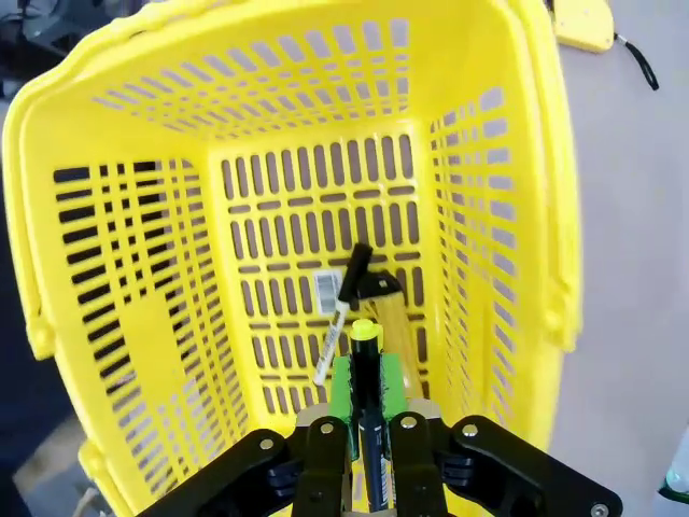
<question>At what distance from the camera does the basket near (162,269) appear?</question>
<answer>26.4 cm</answer>
<question>Okay, the pen near (366,343) versus the black cap near (353,274): which one's closer to the camera?</question>
<answer>the pen</answer>
<question>Pixel (540,250) vs pixel (670,348), which is nearer the lens?</question>
<answer>pixel (540,250)</answer>
